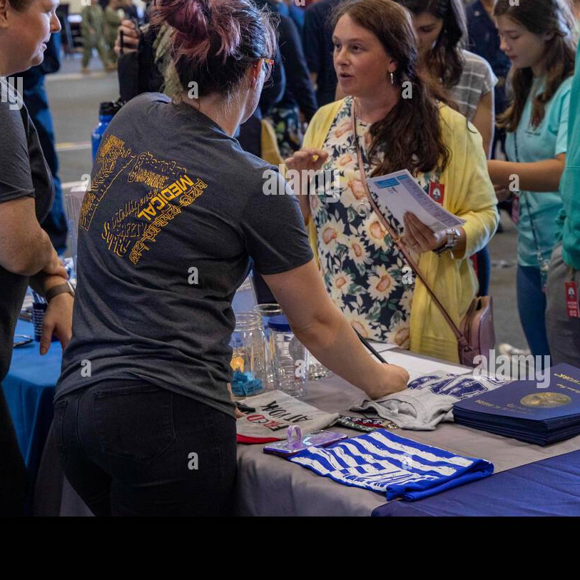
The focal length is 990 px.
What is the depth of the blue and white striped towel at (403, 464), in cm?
168.4
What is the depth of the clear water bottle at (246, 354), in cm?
217.6
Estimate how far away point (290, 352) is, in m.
2.158
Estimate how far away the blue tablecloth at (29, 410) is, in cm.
242.8
